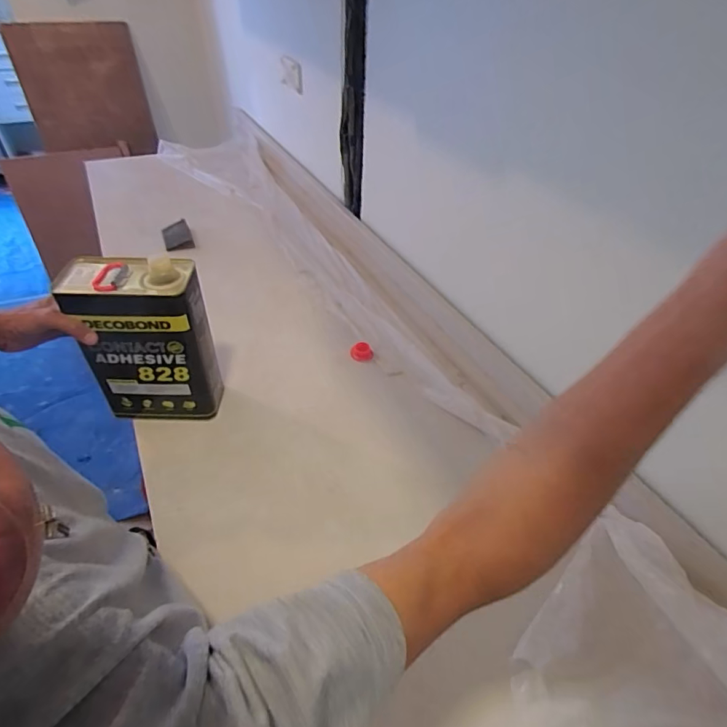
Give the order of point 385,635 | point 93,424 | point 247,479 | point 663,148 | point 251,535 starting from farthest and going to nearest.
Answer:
point 93,424 > point 663,148 > point 247,479 > point 251,535 > point 385,635

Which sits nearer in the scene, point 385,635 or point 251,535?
point 385,635

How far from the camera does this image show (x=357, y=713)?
0.784ft

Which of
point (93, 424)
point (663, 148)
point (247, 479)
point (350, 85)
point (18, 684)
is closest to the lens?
point (18, 684)

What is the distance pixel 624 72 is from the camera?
711mm

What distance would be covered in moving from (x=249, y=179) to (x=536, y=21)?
1.017 meters

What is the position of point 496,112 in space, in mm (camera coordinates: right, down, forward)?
(237, -448, 822)

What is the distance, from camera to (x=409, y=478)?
26.63 inches

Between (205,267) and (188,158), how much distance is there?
29.36 inches

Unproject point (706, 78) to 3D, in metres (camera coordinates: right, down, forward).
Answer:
(0.500, -0.416, 0.675)

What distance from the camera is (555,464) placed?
10.50 inches

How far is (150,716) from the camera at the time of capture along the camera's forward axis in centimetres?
18.4

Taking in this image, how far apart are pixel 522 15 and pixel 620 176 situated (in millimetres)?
312

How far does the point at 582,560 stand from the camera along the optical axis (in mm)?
559

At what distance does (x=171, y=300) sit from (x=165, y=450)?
256 mm

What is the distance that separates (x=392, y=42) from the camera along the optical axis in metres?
0.858

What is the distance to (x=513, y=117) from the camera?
0.815 metres

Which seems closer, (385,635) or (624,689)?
(385,635)

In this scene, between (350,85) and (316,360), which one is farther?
(350,85)

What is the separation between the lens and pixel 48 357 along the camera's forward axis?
2.209 meters

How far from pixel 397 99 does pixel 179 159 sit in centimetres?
96.6

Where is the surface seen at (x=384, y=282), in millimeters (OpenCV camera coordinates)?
(46, -181, 1030)

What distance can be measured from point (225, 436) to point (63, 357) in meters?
1.955
